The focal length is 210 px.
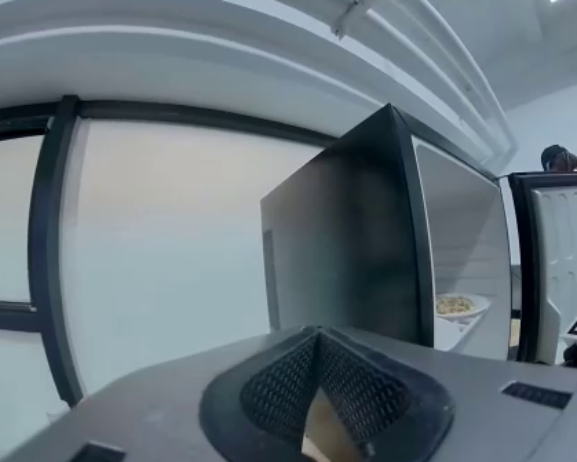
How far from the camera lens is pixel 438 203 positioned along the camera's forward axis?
1.336ft

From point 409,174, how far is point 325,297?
0.160 metres

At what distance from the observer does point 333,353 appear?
0.094 meters

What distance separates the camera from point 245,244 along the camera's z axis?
0.900 meters

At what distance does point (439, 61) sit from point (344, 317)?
1.329 m

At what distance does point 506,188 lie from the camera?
305 millimetres

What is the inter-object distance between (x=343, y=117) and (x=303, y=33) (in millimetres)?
459

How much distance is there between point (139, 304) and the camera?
700 millimetres

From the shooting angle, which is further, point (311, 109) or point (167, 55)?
point (311, 109)

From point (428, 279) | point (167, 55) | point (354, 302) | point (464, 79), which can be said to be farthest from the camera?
point (464, 79)

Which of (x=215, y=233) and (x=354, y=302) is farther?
(x=215, y=233)

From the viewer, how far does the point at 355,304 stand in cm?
18.6

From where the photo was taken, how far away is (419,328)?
0.420 ft

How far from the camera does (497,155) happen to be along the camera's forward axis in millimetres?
1767

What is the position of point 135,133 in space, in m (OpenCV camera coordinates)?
(-0.674, -0.416, 0.763)

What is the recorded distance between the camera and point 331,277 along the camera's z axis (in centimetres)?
22.1

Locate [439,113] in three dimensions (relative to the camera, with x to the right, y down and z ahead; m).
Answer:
(1.115, -0.886, 1.189)

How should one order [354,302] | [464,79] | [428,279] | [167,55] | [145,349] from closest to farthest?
[428,279] → [354,302] → [167,55] → [145,349] → [464,79]

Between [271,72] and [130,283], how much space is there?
0.992m

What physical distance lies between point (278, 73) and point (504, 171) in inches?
113.99

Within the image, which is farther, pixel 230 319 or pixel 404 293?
pixel 230 319

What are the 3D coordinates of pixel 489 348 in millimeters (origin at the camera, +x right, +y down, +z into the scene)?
(443, 273, 308)

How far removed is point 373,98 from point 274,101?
0.591m
